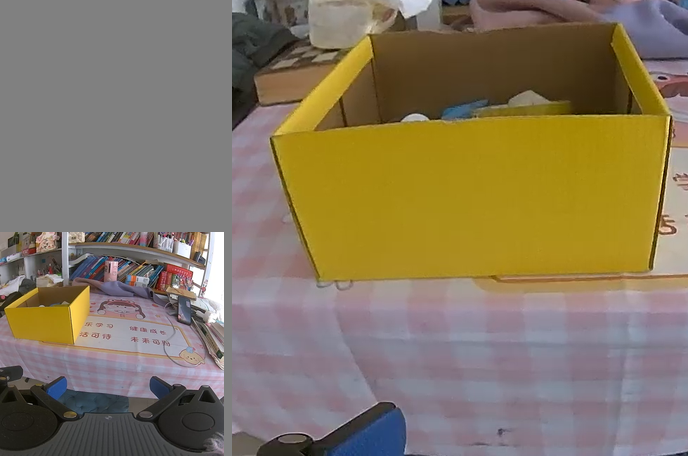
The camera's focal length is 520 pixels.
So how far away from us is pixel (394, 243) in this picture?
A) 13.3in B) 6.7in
A) 13.3in

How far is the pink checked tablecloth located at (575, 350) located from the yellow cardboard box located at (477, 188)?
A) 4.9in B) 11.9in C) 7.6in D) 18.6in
A) 4.9in

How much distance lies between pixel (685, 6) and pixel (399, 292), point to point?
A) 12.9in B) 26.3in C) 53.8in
B) 26.3in

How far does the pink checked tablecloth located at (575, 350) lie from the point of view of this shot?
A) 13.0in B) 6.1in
A) 13.0in

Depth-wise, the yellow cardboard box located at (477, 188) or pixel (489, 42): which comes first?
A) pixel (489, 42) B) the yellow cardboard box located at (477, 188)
B) the yellow cardboard box located at (477, 188)

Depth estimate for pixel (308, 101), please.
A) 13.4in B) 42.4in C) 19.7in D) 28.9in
A) 13.4in

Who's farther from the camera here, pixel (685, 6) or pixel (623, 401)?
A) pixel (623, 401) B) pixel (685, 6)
B) pixel (685, 6)

